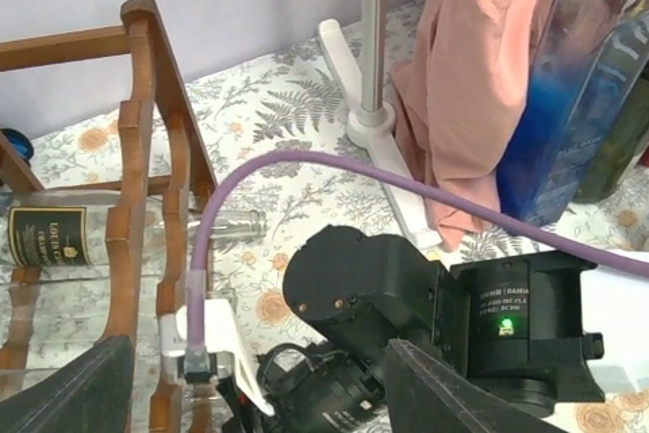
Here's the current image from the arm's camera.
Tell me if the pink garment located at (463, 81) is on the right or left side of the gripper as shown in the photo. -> Right
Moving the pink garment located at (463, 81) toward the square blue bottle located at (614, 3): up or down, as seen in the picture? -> Up
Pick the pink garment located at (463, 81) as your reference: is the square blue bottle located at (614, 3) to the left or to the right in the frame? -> Right
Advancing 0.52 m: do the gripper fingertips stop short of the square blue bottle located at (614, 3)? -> No
